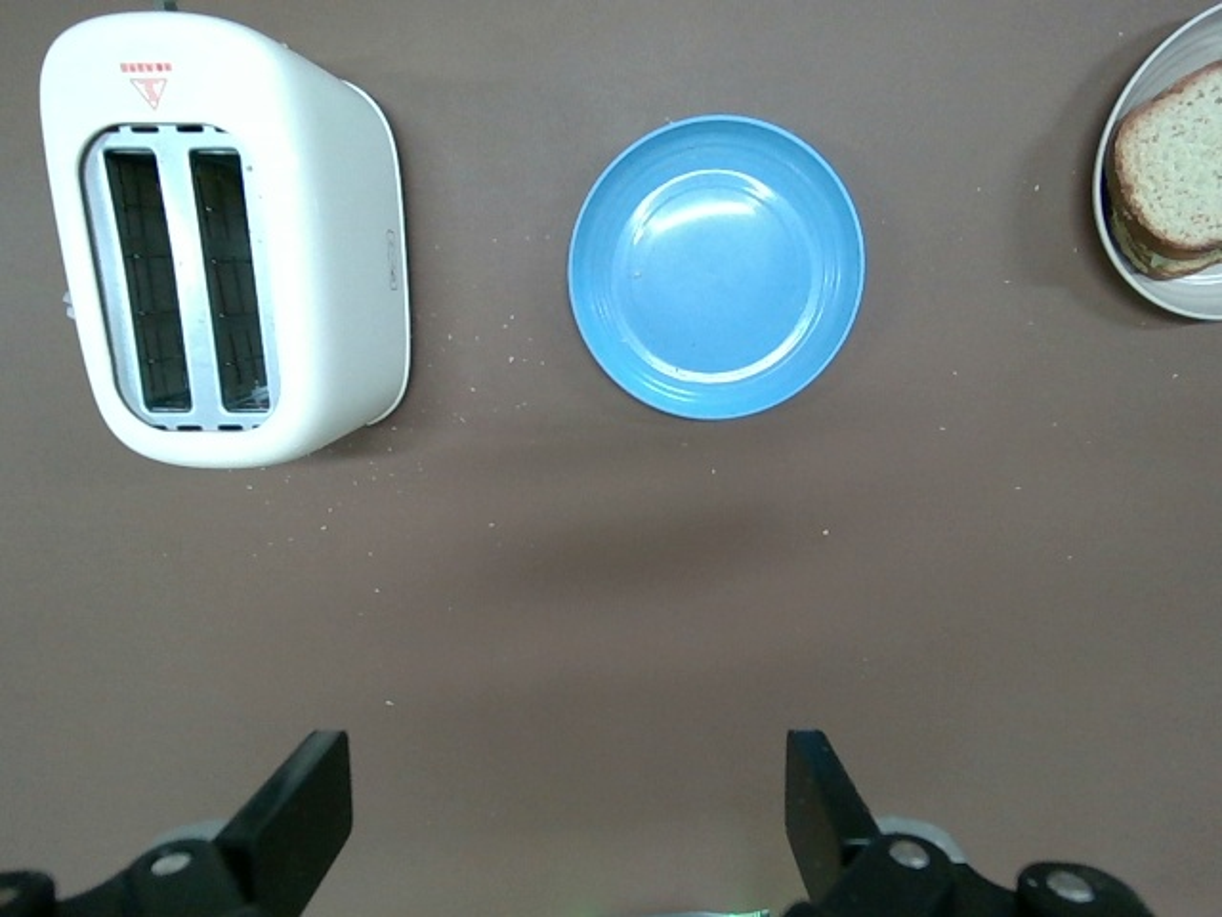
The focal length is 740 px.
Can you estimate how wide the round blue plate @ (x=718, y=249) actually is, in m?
0.196 meters
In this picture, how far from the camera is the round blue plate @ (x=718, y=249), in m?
0.508 meters
